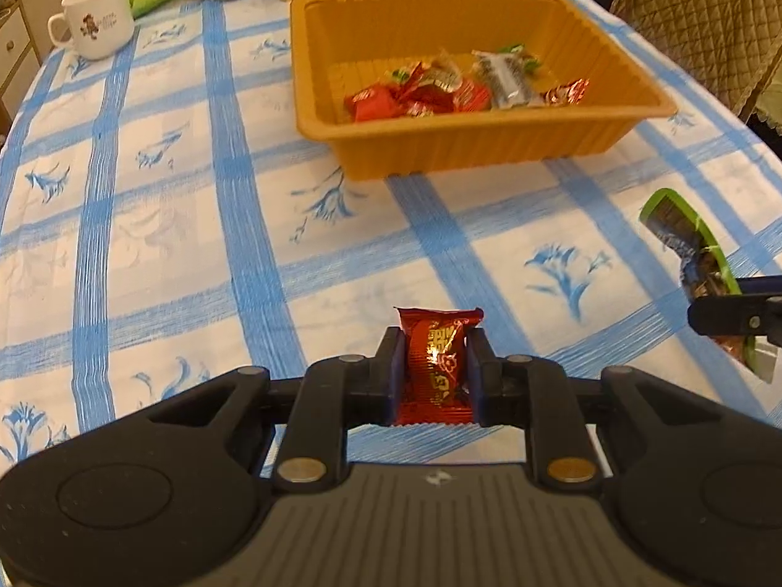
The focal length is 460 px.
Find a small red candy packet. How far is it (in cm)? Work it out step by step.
Location: (436, 362)
Edge pixels: (435, 423), (440, 310)
Apparent size = sqrt((440 - 435)^2 + (423 - 310)^2) = 113 px
Physical size: about 3.7 cm
Distance = focal length * physical size / apparent size = 460 * 3.7 / 113 = 15.1 cm
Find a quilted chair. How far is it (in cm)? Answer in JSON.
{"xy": [715, 0], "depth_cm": 73.2}
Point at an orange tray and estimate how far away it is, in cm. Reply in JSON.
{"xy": [449, 146], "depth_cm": 30.2}
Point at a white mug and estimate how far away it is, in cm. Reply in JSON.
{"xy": [94, 17], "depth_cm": 37.0}
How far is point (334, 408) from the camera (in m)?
0.078
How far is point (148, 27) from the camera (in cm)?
46.3
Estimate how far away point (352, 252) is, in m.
0.279
